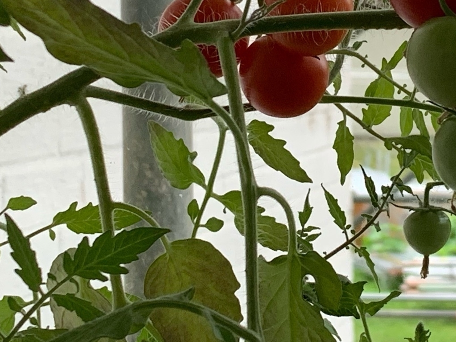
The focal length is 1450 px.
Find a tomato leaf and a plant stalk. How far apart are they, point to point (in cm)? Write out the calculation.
Tomato leaf: pixel (100, 39), depth: about 50.0 cm
Plant stalk: pixel (244, 179), depth: about 53.7 cm
Gap in the image plane: about 7.1 cm
Depth gap = 53.7 - 50.0 = 3.7 cm
Distance = sqrt(gap in the image plane^2 + depth gap^2) = sqrt(7.1^2 + 3.7^2) = 8.0 cm
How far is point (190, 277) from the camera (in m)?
0.63
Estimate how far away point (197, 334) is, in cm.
61.2
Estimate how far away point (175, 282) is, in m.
0.64
